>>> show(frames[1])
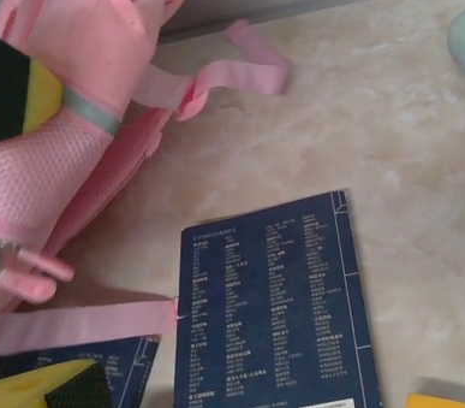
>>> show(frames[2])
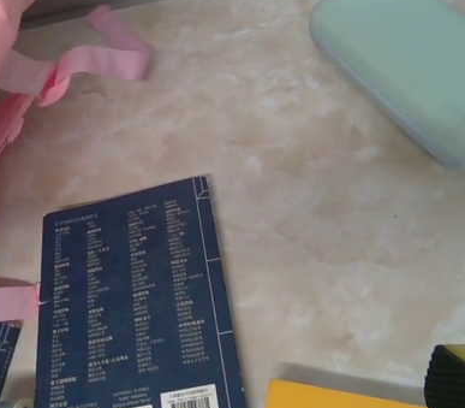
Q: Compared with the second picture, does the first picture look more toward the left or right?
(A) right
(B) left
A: (B) left
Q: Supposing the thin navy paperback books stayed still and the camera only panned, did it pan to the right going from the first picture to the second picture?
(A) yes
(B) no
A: (A) yes
